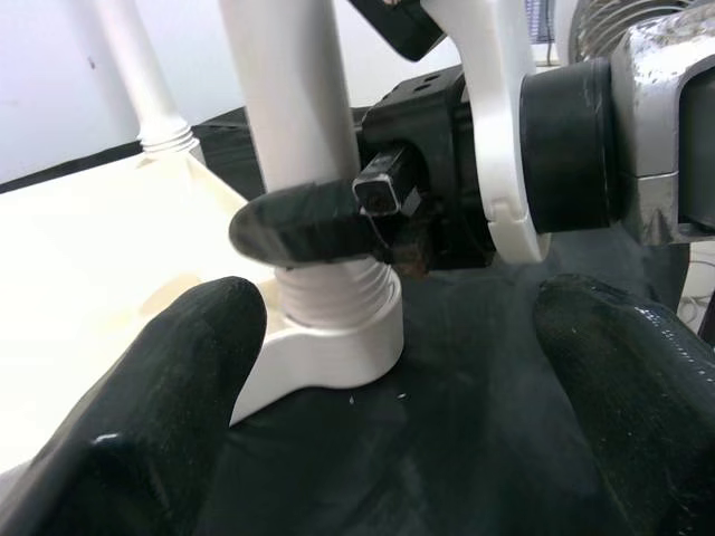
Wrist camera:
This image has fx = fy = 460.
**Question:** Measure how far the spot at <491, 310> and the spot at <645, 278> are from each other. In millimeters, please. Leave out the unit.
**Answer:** 102

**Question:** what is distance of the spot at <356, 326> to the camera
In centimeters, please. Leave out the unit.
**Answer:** 21.2

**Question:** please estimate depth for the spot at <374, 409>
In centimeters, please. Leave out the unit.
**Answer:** 21.9

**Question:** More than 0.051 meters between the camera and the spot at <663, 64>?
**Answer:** Yes

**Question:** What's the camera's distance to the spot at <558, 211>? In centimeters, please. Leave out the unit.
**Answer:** 11.6

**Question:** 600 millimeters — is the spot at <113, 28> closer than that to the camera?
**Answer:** Yes

